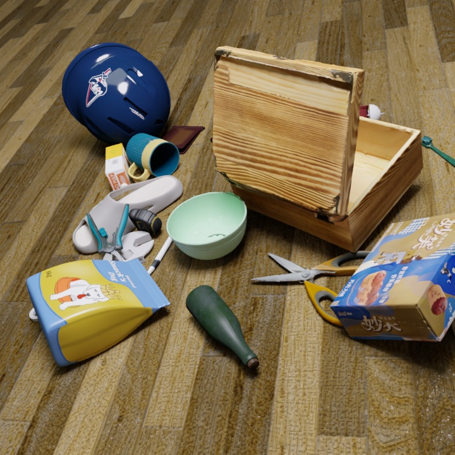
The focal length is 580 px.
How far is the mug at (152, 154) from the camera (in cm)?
133.4
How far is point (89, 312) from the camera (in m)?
0.948
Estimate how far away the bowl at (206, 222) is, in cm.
107.6
